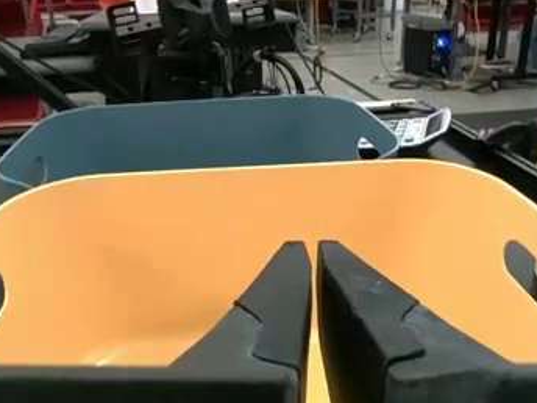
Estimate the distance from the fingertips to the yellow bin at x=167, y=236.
0.22m.
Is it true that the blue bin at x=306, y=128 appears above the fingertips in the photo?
Yes.
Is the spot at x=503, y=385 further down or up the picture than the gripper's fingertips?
Down.
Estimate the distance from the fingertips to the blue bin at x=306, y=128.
0.40m.
